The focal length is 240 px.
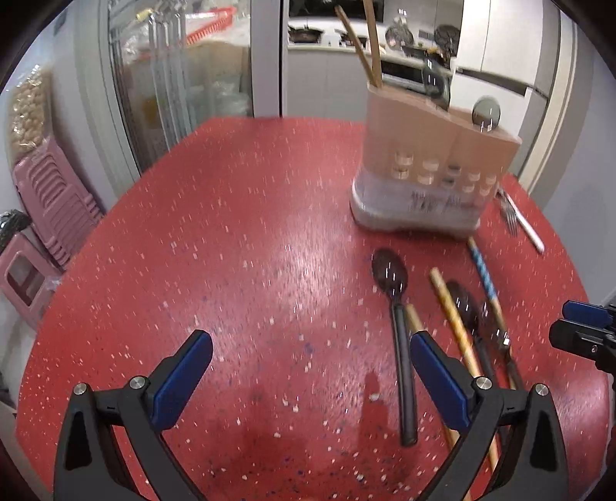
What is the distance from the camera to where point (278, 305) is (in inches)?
6.51

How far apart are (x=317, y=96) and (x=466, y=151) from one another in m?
1.871

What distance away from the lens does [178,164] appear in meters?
0.312

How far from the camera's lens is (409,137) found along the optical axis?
14.5cm

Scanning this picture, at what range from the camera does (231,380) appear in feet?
0.424

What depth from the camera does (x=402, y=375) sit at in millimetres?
132

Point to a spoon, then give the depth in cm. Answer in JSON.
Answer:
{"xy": [392, 285], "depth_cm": 17.8}

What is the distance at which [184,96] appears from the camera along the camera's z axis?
1.593 feet

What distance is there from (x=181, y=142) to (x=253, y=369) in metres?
0.451

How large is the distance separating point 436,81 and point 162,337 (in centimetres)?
31.4

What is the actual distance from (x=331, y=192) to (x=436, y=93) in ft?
0.518

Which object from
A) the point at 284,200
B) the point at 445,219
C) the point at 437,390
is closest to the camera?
the point at 437,390

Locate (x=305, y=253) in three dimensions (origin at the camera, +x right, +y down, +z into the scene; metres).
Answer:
(-0.004, -0.008, 0.197)

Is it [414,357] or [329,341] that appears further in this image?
[329,341]

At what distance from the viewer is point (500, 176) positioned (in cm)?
15.6

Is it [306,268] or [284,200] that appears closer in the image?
[306,268]

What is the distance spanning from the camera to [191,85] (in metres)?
0.476

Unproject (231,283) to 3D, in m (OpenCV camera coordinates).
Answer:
(-0.061, 0.016, 0.175)
